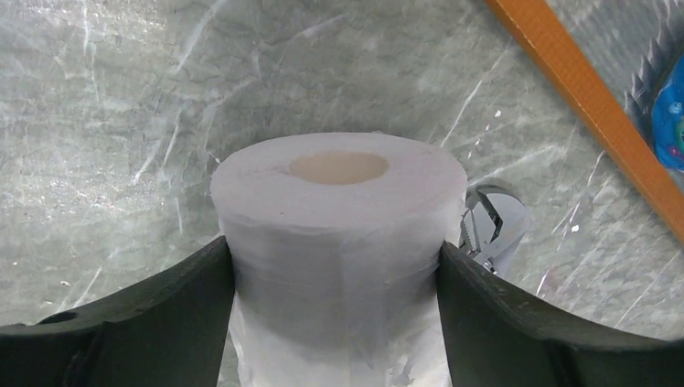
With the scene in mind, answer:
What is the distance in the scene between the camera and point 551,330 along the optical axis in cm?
6.7

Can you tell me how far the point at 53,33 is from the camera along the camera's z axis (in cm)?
16.1

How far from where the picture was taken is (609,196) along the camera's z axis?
293 millimetres

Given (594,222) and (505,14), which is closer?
(505,14)

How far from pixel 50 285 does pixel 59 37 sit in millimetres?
117

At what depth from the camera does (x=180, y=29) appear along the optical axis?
173 mm

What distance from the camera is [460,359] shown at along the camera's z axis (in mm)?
110

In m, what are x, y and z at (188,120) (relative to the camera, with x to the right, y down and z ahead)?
(-0.071, -0.034, 0.187)

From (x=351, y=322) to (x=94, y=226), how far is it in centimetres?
14.0

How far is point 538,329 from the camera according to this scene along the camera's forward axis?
0.226 ft

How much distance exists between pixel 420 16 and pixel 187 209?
0.505ft

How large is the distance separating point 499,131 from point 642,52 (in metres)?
0.107

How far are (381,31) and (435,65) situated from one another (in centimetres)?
3.6

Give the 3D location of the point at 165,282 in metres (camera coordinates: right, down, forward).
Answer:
(-0.044, 0.022, 0.099)

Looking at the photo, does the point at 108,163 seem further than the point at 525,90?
No

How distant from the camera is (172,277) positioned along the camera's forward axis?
0.102m

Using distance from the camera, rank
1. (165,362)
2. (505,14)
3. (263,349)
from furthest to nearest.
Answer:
(505,14)
(263,349)
(165,362)

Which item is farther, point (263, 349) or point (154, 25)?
point (154, 25)

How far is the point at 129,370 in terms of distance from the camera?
0.242ft

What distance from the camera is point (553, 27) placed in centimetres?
19.9

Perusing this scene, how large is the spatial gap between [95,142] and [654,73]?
327mm

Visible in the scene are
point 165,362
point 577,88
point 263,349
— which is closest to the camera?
point 165,362

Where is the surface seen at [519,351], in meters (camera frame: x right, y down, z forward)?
(0.034, 0.030, 0.072)
